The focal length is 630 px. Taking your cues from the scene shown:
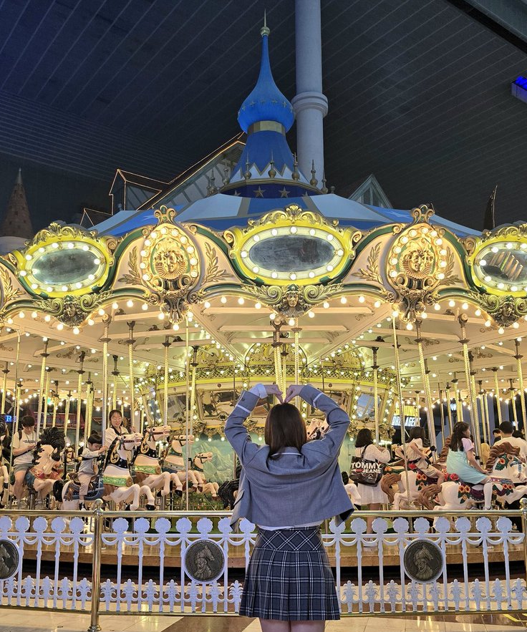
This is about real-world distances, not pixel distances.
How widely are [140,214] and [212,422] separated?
440cm

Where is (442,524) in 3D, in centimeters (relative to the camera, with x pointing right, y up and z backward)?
(138, -161, -476)

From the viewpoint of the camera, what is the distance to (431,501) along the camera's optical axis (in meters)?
8.17

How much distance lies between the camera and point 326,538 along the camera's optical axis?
4787 mm

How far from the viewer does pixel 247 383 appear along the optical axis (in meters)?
11.5

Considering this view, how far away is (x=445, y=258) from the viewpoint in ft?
25.2

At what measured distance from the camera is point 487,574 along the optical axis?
4777mm

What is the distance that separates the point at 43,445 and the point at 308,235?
4940mm

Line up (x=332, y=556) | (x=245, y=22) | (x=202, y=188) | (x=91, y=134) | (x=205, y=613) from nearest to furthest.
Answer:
(x=205, y=613) < (x=332, y=556) < (x=202, y=188) < (x=245, y=22) < (x=91, y=134)

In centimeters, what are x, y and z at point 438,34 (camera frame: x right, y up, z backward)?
(537, 860, -2002)

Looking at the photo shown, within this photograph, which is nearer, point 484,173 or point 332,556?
point 332,556

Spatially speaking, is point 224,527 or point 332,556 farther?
point 332,556

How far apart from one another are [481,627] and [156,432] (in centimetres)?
512

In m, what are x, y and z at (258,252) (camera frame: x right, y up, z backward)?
(-0.06, 0.74, -7.49)

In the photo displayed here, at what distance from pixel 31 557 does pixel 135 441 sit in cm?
178

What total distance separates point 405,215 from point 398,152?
56.3ft

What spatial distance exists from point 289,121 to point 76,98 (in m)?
13.0

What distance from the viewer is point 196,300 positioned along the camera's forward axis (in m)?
7.69

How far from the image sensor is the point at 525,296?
26.3ft

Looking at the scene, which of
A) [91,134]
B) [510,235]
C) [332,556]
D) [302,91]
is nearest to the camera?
[332,556]

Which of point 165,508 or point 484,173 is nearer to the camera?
point 165,508

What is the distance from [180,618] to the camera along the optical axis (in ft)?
16.6

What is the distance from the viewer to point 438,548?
482 centimetres
